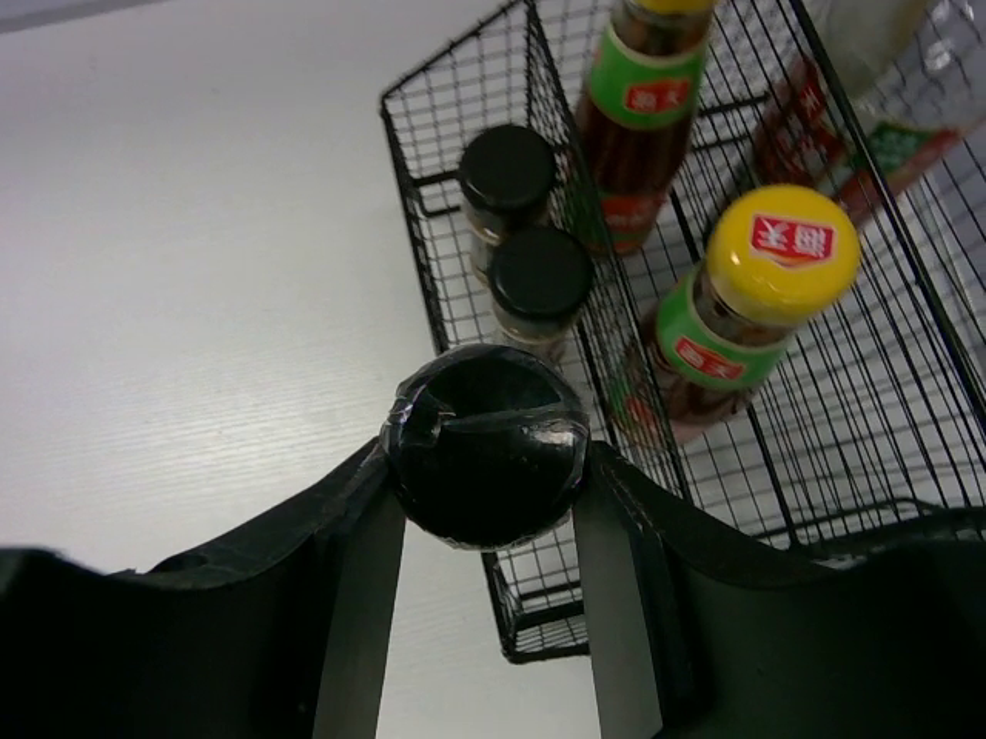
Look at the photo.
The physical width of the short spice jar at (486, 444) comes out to 1.6 in.
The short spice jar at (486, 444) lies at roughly 4.7 in from the camera.
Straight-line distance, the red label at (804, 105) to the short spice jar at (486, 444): 6.8 in.
